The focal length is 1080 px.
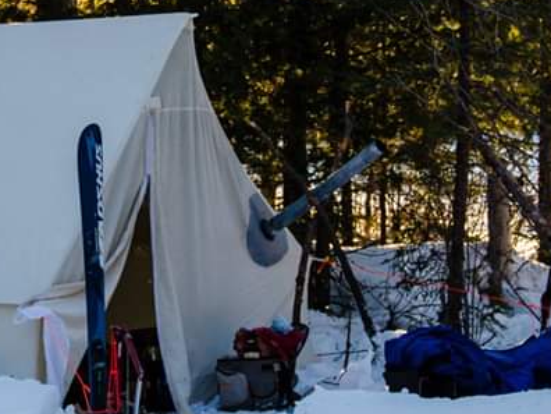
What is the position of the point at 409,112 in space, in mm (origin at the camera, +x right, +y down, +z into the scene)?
(1448, -1041, 12040)

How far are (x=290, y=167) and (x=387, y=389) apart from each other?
3.85 m

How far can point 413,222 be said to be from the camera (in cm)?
1304

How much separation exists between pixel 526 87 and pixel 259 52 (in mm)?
2852

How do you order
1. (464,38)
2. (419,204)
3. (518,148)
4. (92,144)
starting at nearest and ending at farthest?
(92,144) → (518,148) → (464,38) → (419,204)

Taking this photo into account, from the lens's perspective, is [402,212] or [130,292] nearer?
[130,292]

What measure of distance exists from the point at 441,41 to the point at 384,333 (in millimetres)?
2505

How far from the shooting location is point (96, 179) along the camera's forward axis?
652 centimetres

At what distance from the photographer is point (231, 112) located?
11748 mm

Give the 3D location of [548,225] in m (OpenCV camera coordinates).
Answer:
(1.58, 0.09, 6.61)

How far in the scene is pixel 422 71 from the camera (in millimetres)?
11118

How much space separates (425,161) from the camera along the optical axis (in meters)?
12.2

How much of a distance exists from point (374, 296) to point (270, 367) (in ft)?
16.4

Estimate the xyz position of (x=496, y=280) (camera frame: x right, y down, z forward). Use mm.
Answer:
(2520, 830, 13114)

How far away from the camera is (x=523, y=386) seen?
6.85 meters

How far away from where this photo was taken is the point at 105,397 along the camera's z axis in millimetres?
6839

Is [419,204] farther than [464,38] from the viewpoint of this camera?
Yes

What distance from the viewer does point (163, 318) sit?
7.63m

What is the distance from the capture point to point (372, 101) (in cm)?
1205

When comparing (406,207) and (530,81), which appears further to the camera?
(406,207)

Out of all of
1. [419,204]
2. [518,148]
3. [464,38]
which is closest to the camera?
[518,148]

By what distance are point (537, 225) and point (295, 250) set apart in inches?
139

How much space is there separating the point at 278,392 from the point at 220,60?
14.8ft
